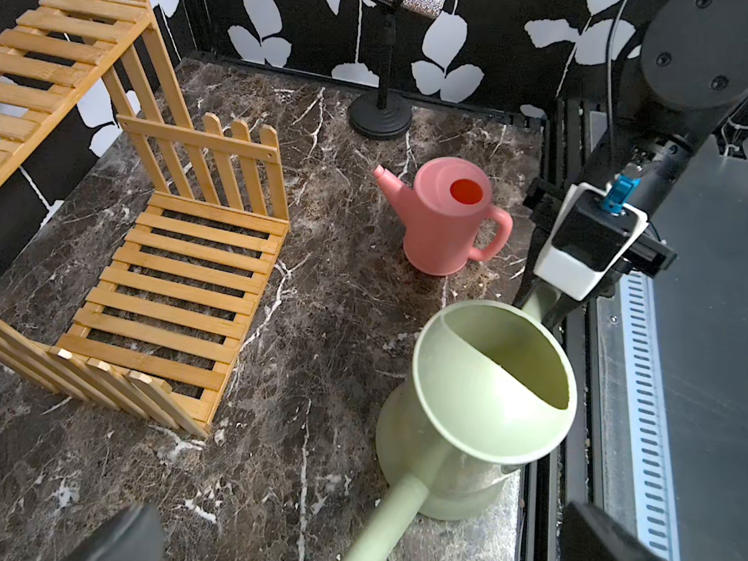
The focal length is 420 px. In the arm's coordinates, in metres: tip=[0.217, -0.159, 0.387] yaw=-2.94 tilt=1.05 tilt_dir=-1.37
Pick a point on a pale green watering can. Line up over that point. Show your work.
Pale green watering can: pixel (478, 411)
Spot straight below the gripper: (363, 559)
Error right in the image ≈ 0.074 m
Error up in the image ≈ 0.072 m
Image right, in the arm's axes = (cos(yaw), sin(yaw)) = (cos(-2.94), sin(-2.94)) = (-0.980, -0.200)
Image up, in the arm's axes = (-sin(yaw), cos(yaw)) = (0.200, -0.980)
Move = error right * image right + error up * image up = 0.074 * (-0.980, -0.200) + 0.072 * (0.200, -0.980) = (-0.058, -0.085) m
Goal = tip + move = (0.217, -0.159) + (-0.058, -0.085) = (0.159, -0.244) m
Distance to move = sqrt((-0.058)^2 + (-0.085)^2) = 0.103 m
Already lined up (within 0.02 m)? 0.103 >= 0.02, so no
